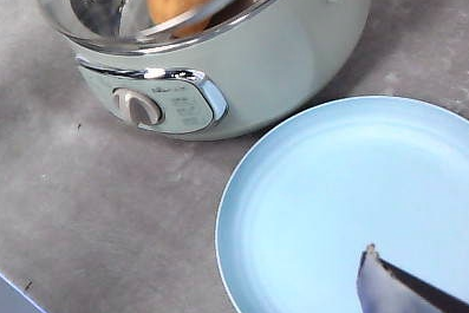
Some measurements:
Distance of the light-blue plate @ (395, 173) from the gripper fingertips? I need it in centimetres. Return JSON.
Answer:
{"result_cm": 29.4}
